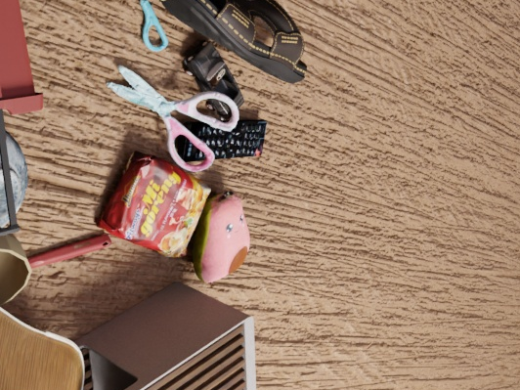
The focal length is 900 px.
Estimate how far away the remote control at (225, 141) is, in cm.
105.9
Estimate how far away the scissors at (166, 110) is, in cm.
96.7
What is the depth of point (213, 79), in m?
0.988
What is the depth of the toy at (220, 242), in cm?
107.0
